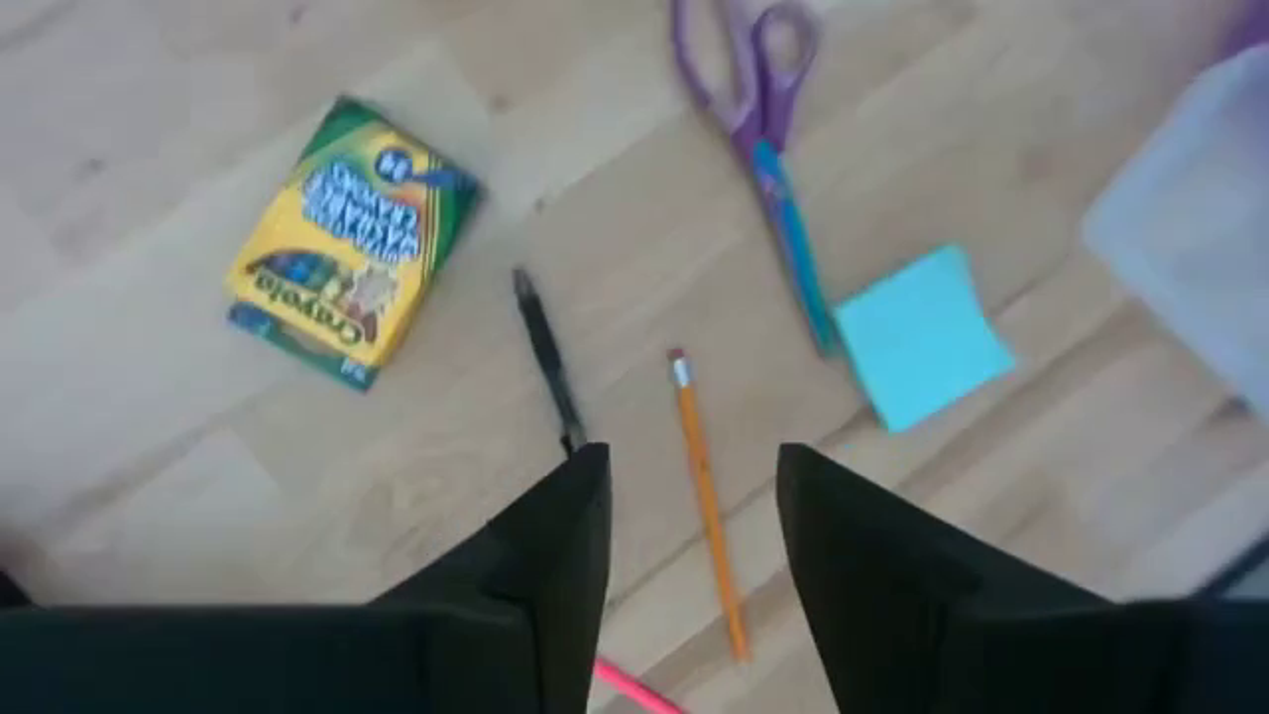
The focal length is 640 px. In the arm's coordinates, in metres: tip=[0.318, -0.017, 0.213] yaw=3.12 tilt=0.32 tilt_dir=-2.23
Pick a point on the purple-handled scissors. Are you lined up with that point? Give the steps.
Purple-handled scissors: pixel (756, 118)
Where the gripper would land: (577, 360)
Gap right in the picture ≈ 0.090 m
Gap up in the picture ≈ 0.122 m
Picture right, in the arm's axes = (cos(yaw), sin(yaw)) = (cos(3.12), sin(3.12)) = (-1.000, 0.022)
Picture up, in the arm's axes = (-sin(yaw), cos(yaw)) = (-0.022, -1.000)
Move = gap right × picture right + gap up × picture up = 0.090 × (-1.000, 0.022) + 0.122 × (-0.022, -1.000) = (-0.093, -0.120) m
Target = tip + move = (0.318, -0.017) + (-0.093, -0.120) = (0.225, -0.137) m
Length of the move = √((-0.093)² + (-0.120)²) = 0.152 m
Lined up (within 0.02 m)? 0.152 ≥ 0.02, so no
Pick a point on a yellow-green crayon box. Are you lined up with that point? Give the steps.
Yellow-green crayon box: pixel (346, 250)
Where the gripper would land: (577, 360)
Gap right in the picture ≈ -0.103 m
Gap up in the picture ≈ 0.053 m
Picture right, in the arm's axes = (cos(yaw), sin(yaw)) = (cos(3.12), sin(3.12)) = (-1.000, 0.022)
Picture up, in the arm's axes = (-sin(yaw), cos(yaw)) = (-0.022, -1.000)
Move = gap right × picture right + gap up × picture up = -0.103 × (-1.000, 0.022) + 0.053 × (-0.022, -1.000) = (0.102, -0.055) m
Target = tip + move = (0.318, -0.017) + (0.102, -0.055) = (0.420, -0.072) m
Length of the move = √(0.102² + (-0.055)²) = 0.116 m
Lined up (within 0.02 m)? 0.116 ≥ 0.02, so no
